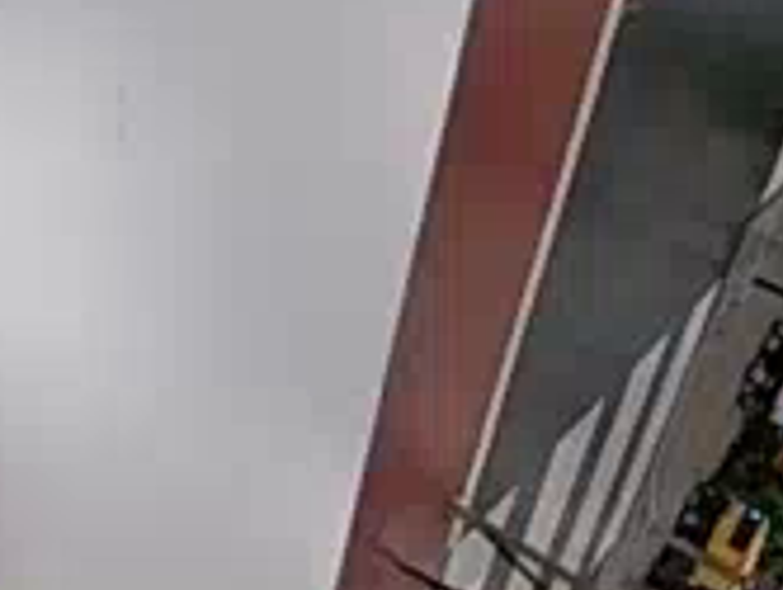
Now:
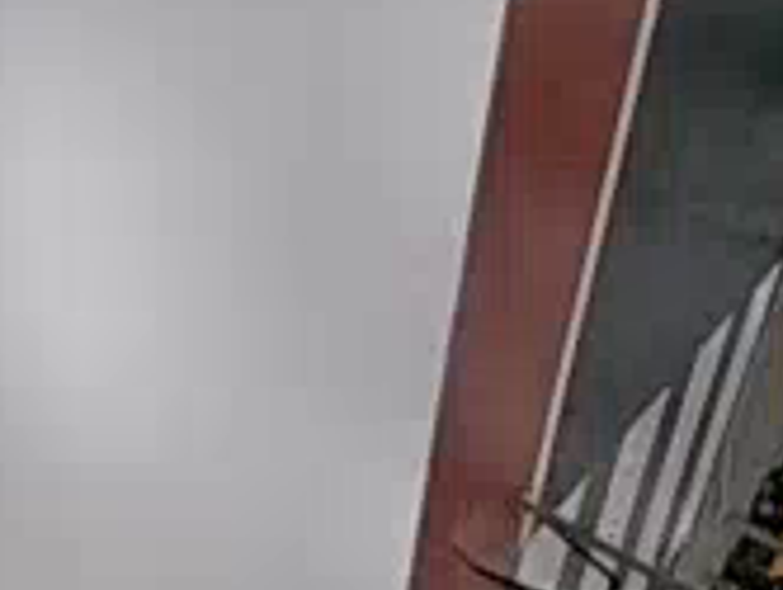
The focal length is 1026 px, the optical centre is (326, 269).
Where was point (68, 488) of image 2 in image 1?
[10, 539]
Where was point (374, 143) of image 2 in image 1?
[318, 217]
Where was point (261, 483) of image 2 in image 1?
[193, 527]
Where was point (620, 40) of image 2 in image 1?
[576, 60]
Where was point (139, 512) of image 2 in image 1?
[75, 557]
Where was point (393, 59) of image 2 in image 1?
[340, 141]
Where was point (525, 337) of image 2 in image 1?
[467, 346]
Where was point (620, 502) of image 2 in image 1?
[549, 510]
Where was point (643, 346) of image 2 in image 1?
[581, 359]
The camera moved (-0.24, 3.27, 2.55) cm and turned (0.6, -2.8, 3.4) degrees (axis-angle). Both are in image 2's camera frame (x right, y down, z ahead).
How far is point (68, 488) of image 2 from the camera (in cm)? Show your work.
Same point in image 1: (10, 539)
Lens distortion: small
Corrected for the turn = (10, 539) rotated by (-0.6, 2.8, -3.4) degrees = (80, 563)
Disparity in y = 563 - 488 = 75 px
Pixels from centre = 563 - 269 = 294 px
Depth = (focal length * move down - pixels from centre * move ahead) / disparity = (1026 * 3.27 - 294 * 2.55) / 75 = (3355.02 - 749.7) / 75 = 2605.32 / 75 = 34.7 cm
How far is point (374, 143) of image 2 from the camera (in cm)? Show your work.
Same point in image 1: (318, 217)
Lens distortion: small
Corrected for the turn = (318, 217) rotated by (-0.6, 2.8, -3.4) degrees = (365, 227)
Disparity in y = 227 - 143 = 84 px
Pixels from centre = 227 - 269 = -42 px
Depth = (focal length * move down - pixels from centre * move ahead) / disparity = (1026 * 3.27 - (-42) * 2.55) / 84 = (3355.02 - (-107.1)) / 84 = 3462.12 / 84 = 41.2 cm
